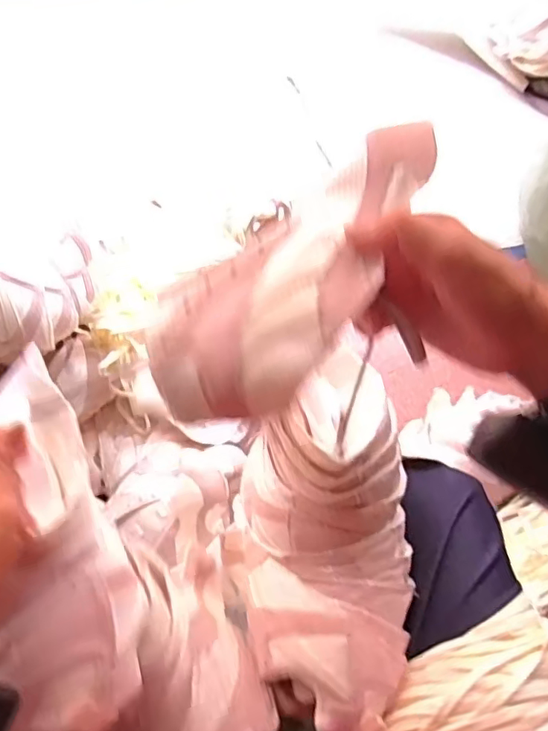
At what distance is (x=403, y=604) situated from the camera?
1.681 feet

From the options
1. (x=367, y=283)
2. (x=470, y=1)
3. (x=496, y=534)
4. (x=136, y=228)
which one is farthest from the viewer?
(x=470, y=1)

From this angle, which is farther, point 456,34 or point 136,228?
point 456,34

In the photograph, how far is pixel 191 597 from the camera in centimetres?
48.4

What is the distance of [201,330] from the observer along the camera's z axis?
27.3cm

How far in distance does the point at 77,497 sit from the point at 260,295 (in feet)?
0.694

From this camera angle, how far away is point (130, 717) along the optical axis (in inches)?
16.65

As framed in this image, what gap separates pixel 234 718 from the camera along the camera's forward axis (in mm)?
427

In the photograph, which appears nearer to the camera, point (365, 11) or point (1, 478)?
point (1, 478)

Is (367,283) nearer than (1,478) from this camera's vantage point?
Yes

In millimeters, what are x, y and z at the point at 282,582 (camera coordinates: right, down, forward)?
(7, 189, 486)

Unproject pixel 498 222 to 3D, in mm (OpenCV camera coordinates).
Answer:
(731, -467, 1822)

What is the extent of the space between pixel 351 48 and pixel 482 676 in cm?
190.0

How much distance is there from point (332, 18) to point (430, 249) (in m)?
2.014

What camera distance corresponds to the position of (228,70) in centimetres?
175.9

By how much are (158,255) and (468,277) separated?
2.606 feet

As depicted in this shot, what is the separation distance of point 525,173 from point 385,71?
1.802ft

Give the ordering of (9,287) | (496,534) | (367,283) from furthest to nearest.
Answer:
(9,287)
(496,534)
(367,283)

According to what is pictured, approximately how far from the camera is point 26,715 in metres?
0.342

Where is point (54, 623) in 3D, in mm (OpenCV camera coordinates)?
(-141, 165, 358)

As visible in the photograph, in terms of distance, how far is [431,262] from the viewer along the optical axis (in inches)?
9.81

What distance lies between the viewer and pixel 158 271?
3.136 feet
